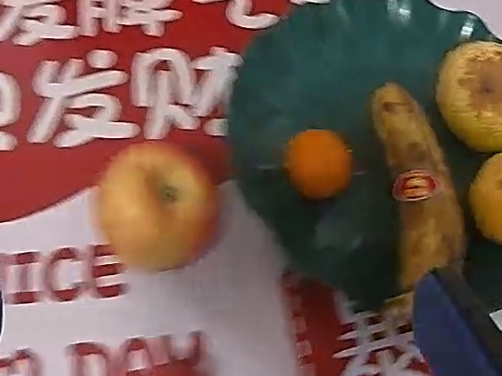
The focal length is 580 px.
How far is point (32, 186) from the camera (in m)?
0.338
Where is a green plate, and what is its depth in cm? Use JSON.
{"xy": [298, 67], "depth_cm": 37.3}
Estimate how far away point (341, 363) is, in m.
0.277
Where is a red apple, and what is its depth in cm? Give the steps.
Position in the image: (158, 204)
Edges: (148, 272), (165, 142)
Size in the image = sqrt((165 - 148)^2 + (272 - 142)^2) = 131 px
Real size ≈ 6.6 cm
Depth = focal length * real size / size in the image = 580 * 6.6 / 131 = 29.2 cm
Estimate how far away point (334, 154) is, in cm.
30.7
